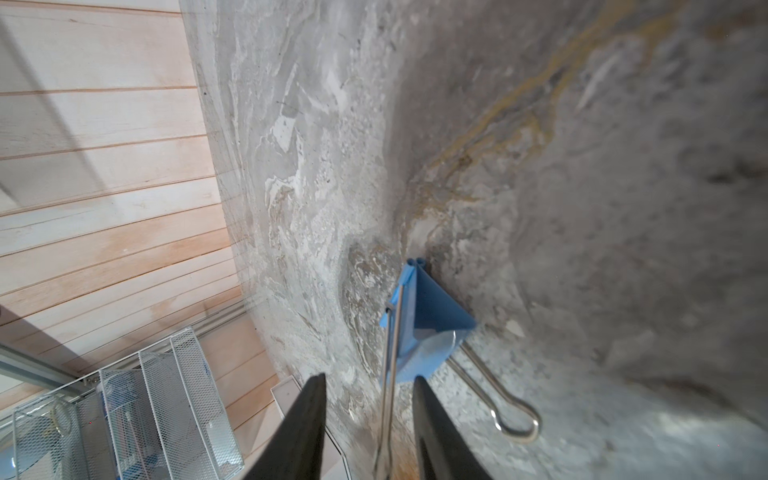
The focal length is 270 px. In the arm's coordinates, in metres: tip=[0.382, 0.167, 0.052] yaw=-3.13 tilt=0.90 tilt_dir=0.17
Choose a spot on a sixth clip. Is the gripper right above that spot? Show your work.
Sixth clip: pixel (432, 307)
Going straight down, the gripper lands at: (406, 359)
Offset right in the image ≈ -0.001 m
Offset up in the image ≈ 0.019 m
Image right, in the arm's axes = (cos(yaw), sin(yaw)) = (cos(-3.13), sin(-3.13)) = (-1.000, -0.012)
Image up, in the arm's axes = (-sin(yaw), cos(yaw)) = (0.012, -1.000)
Move = offset right · image right + offset up · image up = -0.001 · (-1.000, -0.012) + 0.019 · (0.012, -1.000) = (0.001, -0.019) m
New position = tip + move = (0.382, 0.167) + (0.001, -0.019) = (0.383, 0.148) m
Length of the move = √(0.001² + (-0.019)²) = 0.019 m
Lined up (within 0.02 m)? 0.019 < 0.02, so yes
